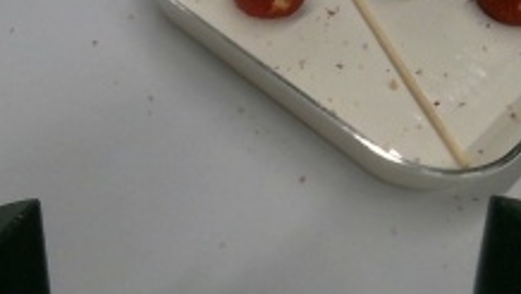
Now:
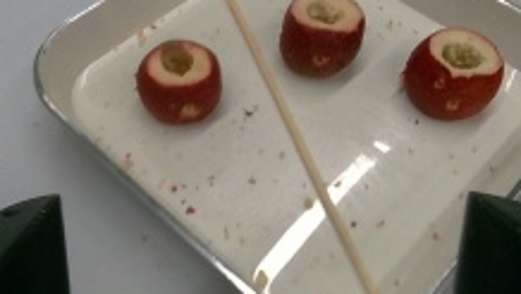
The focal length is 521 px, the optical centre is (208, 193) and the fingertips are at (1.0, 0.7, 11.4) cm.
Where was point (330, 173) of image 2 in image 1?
[411, 63]
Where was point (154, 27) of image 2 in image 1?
out of view
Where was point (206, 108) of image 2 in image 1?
[296, 1]
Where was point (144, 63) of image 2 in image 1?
out of view
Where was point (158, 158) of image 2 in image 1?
[251, 44]
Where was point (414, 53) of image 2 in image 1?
out of view
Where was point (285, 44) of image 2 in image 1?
out of view
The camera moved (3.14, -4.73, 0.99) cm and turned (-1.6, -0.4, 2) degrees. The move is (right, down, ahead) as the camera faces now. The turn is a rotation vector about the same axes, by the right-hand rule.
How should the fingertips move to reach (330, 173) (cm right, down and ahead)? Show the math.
Match in image 1: (411, 63)
Lens distortion: small
With the camera's turn undone = (411, 63) rotated by (1.6, 0.4, -2) degrees = (412, 40)
Parallax in y = 40 - 173 = -133 px
Pixels from centre = 40 - 193 = -153 px
Depth = (focal length * move down - pixels from centre * move ahead) / parallax = (521 * (-4.73) - (-153) * 0.99) / (-133) = (-2464.33 - (-151.47)) / (-133) = -2312.86 / (-133) = 17.4 cm
Right of the camera = (x - centre x) * depth / focal length = (330 - 208) * 17.4 / 521 = 4.1 cm
Down from the camera = (y - centre y) * depth / focal length = (173 - 193) * 17.4 / 521 = -0.7 cm
From the fingertips = (right, down, depth) - fingertips = (4.1, -0.7, 17.4) - (1.0, 0.7, 11.4) = (3.1, -1.4, 6.0) cm
Is that point where the fingertips would close? no
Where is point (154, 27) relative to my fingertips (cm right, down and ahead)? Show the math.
Match in image 1: out of view, so can't triangulate
Estimated depth ~ 20.7 cm
Right of the camera = (x - centre x) * depth / focal length = (154 - 208) * 20.7 / 521 = -2.1 cm
Down from the camera = (y - centre y) * depth / focal length = (27 - 193) * 20.7 / 521 = -6.6 cm
From the fingertips = (right, down, depth) - fingertips = (-2.1, -6.6, 20.7) - (1.0, 0.7, 11.4) = (-3.1, -7.3, 9.3) cm
Is that point where the fingertips would close? no
